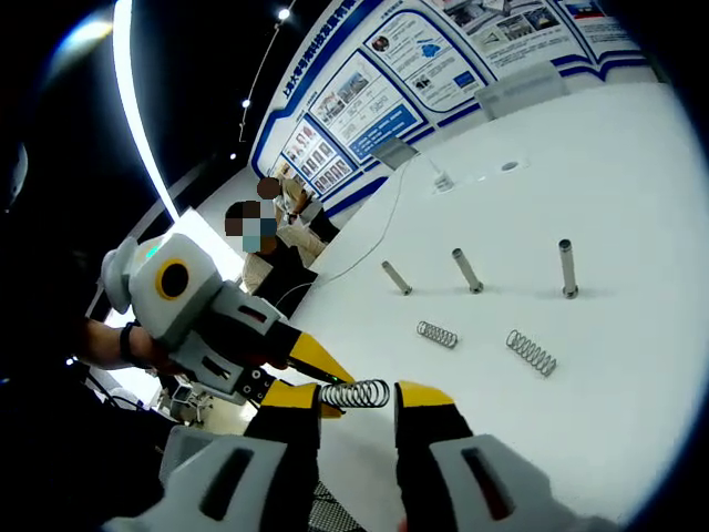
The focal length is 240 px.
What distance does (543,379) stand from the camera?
0.402 ft

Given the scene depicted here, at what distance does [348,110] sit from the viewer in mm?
2182

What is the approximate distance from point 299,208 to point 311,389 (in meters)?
2.475

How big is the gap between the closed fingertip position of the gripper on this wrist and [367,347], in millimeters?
187

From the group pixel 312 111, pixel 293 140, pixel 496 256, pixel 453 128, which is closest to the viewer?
pixel 496 256

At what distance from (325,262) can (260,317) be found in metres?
0.614

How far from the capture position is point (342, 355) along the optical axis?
331 millimetres

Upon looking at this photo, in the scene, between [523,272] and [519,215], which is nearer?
[523,272]

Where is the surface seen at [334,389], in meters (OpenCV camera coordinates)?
(-0.015, 0.068, 0.126)

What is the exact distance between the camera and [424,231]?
0.439m

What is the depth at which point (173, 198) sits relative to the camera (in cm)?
286.2

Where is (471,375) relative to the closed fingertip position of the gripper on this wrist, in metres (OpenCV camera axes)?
(0.096, 0.027, 0.051)

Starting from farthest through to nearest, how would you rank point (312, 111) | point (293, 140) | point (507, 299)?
point (293, 140) → point (312, 111) → point (507, 299)

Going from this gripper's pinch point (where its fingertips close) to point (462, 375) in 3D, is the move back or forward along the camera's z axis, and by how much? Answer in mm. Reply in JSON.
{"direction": "forward", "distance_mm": 57}

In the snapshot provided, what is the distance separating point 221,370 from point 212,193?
5.230 m

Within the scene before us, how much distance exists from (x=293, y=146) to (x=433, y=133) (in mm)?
2239

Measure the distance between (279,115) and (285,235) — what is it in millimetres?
2796

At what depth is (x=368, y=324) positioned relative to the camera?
34.7 centimetres

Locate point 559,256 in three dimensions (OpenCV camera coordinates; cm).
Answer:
(21.3, -1.9, 17.9)

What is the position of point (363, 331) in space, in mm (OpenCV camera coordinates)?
(7, 85, 340)

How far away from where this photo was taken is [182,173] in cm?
283.3

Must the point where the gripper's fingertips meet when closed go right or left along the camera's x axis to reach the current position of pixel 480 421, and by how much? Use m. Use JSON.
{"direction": "right", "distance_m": 0.091}

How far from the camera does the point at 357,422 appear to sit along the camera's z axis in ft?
0.715

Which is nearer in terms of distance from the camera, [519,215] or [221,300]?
[221,300]

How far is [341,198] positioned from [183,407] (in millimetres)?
4290

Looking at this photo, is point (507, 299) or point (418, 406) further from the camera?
point (507, 299)

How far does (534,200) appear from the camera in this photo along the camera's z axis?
0.855 feet
